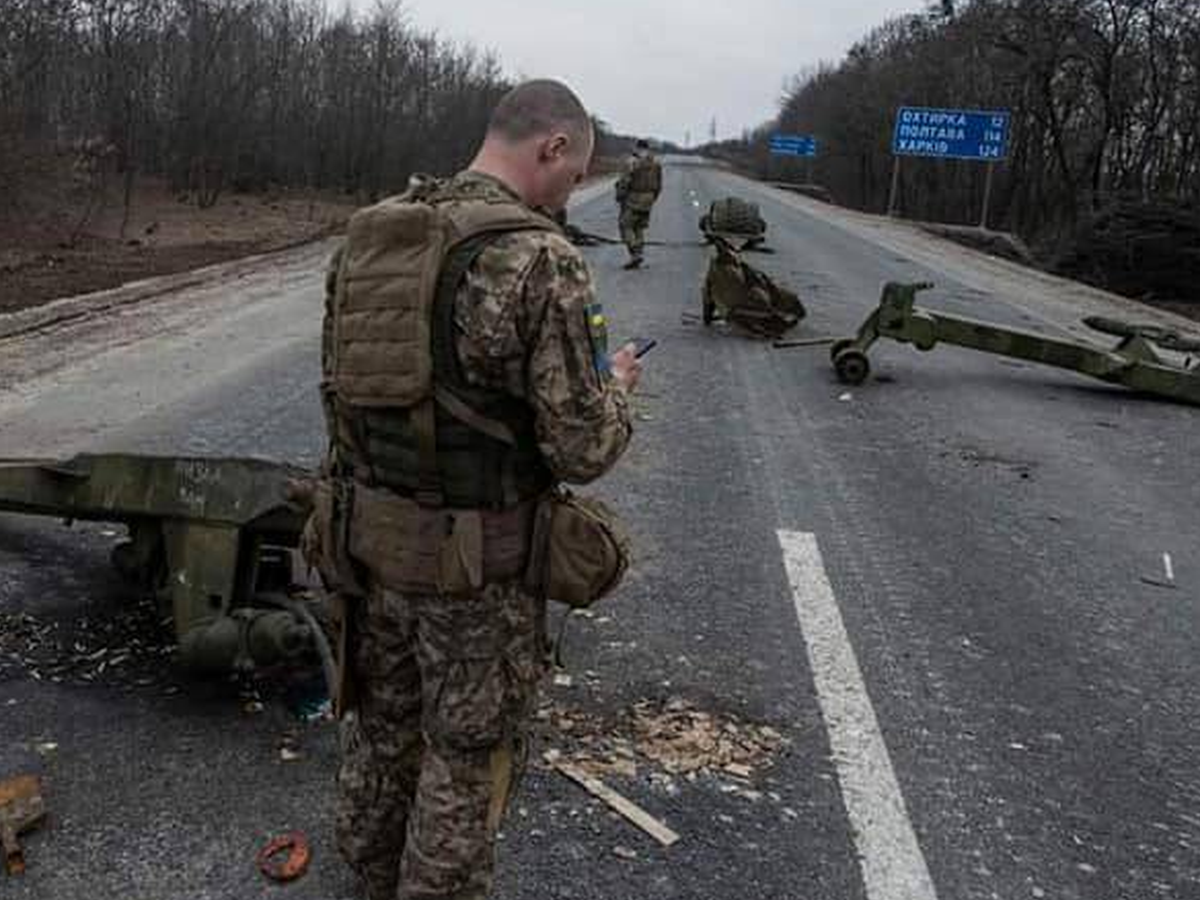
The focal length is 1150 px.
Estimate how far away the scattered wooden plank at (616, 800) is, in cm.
310.0
